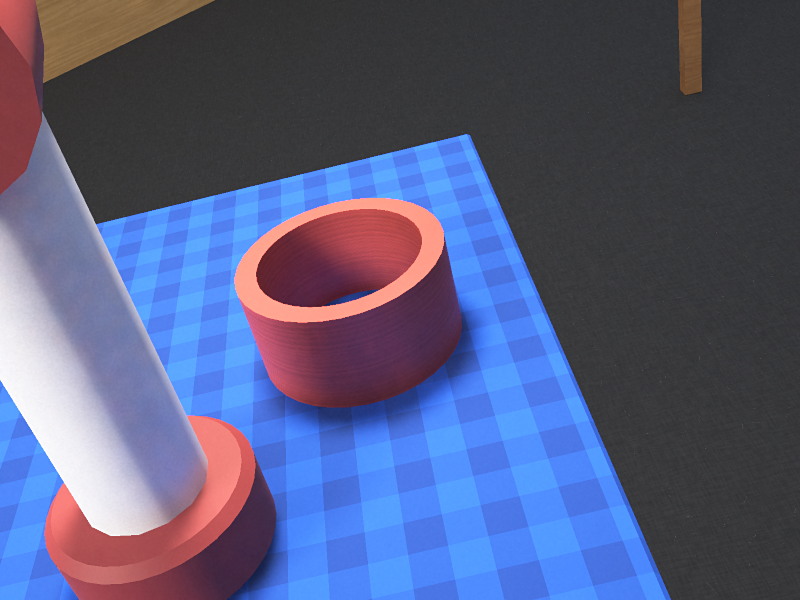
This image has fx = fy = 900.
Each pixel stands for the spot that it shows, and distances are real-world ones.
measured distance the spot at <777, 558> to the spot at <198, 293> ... 37.5 inches
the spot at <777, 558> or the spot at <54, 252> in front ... the spot at <54, 252>
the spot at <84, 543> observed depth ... 12.2 inches
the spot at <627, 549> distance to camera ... 11.9 inches
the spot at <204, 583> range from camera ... 12.1 inches
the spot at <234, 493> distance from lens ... 12.4 inches
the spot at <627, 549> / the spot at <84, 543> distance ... 7.3 inches
